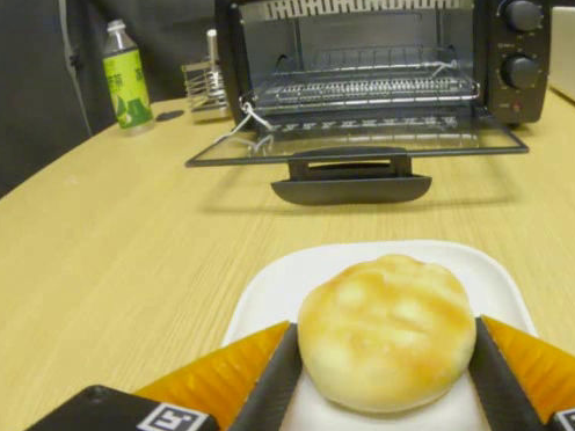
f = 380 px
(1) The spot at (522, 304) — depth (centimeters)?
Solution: The depth is 15.1 centimetres.
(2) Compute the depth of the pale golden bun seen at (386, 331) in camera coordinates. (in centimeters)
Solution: The camera is 11.5 centimetres from the pale golden bun seen at (386, 331).
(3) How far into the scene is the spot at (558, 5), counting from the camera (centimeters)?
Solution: It's 51.5 centimetres away.
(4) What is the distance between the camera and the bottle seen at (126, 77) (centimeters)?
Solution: Estimated at 52.2 centimetres.
